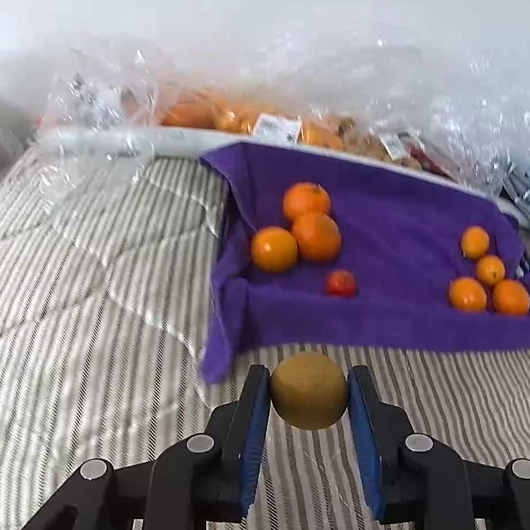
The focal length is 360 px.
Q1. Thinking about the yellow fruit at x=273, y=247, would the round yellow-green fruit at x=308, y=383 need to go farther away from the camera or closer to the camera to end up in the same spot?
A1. farther

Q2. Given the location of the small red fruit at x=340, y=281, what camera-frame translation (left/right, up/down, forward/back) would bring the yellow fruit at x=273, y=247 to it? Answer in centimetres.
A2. 4.9 to the right / 2.5 down / 0.2 forward

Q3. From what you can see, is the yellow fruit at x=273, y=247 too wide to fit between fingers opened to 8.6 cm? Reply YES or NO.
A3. NO

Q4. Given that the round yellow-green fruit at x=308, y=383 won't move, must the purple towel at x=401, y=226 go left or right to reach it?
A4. left

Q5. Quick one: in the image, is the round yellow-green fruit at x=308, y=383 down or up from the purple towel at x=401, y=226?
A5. down

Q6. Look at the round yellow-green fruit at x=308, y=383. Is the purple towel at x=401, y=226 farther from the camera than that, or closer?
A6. farther

